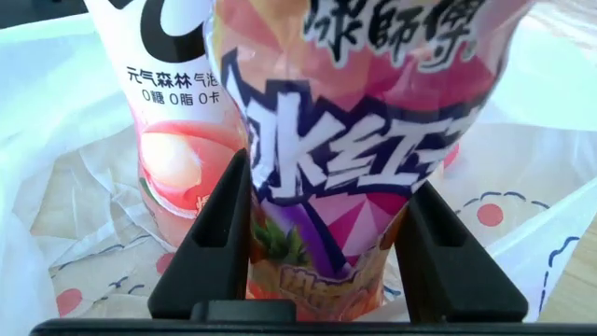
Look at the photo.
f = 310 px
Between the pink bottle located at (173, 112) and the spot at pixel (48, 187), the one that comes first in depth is the pink bottle located at (173, 112).
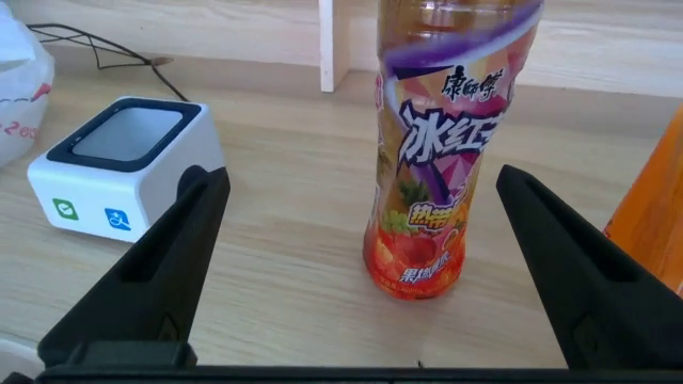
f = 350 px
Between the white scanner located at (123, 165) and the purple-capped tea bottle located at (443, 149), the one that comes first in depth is the purple-capped tea bottle.
